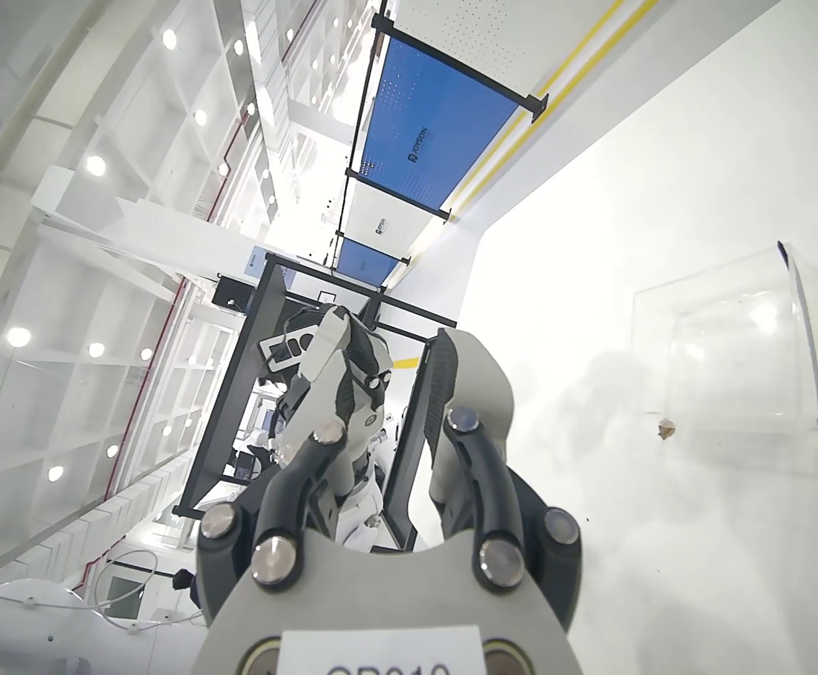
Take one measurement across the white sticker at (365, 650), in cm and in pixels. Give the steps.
Real size: about 3.1 cm
Edge pixels: (281, 650), (482, 650)
Apparent size = 482 - 281 = 201 px
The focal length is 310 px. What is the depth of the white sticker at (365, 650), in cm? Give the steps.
Distance = focal length * real size / apparent size = 310 * 3.1 / 201 = 4.8 cm
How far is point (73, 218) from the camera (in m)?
2.363
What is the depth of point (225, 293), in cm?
282.6
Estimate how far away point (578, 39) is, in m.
1.697
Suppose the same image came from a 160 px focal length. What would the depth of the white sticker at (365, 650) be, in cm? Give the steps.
Distance = focal length * real size / apparent size = 160 * 3.1 / 201 = 2.5 cm
